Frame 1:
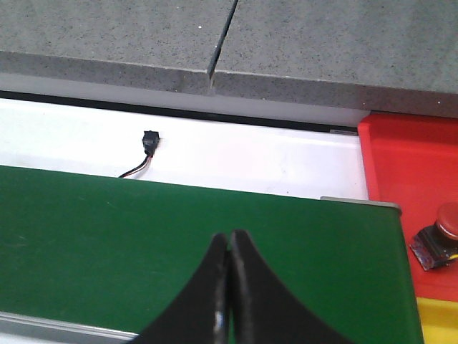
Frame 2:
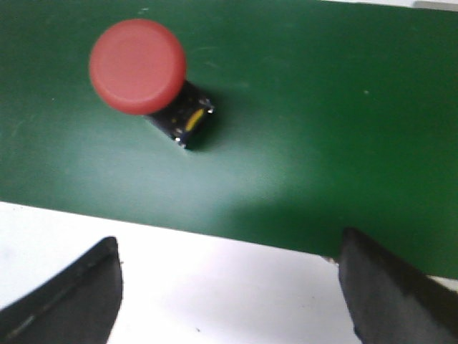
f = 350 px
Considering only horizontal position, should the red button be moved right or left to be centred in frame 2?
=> right
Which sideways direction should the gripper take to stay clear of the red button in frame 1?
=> left
